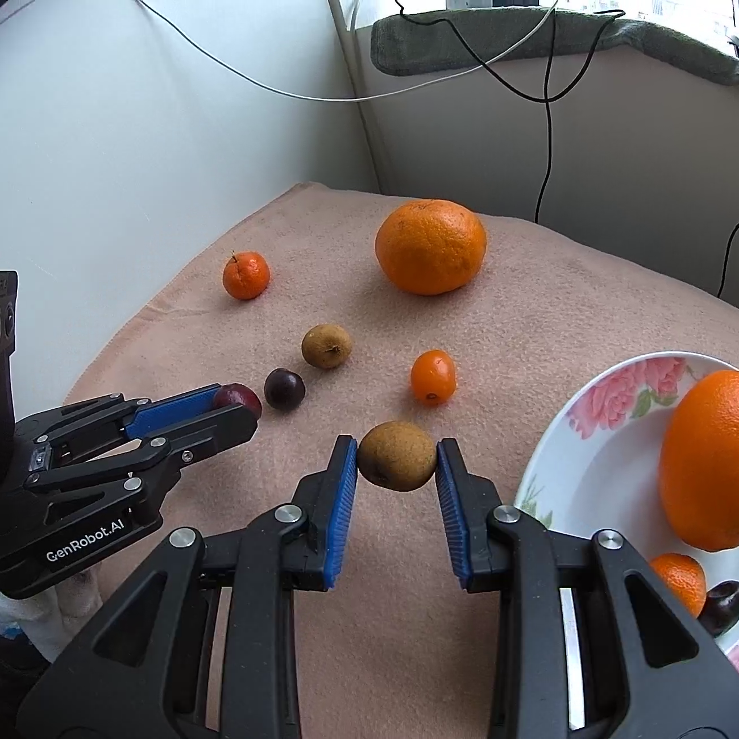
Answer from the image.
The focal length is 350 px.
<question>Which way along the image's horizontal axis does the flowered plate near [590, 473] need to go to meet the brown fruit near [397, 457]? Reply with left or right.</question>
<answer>Left.</answer>
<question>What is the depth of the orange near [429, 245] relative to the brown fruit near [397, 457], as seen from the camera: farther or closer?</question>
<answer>Farther.</answer>
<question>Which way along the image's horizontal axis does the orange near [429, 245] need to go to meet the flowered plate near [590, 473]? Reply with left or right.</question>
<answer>Right.</answer>
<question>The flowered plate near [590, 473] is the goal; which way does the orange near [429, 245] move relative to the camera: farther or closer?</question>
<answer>Closer.</answer>
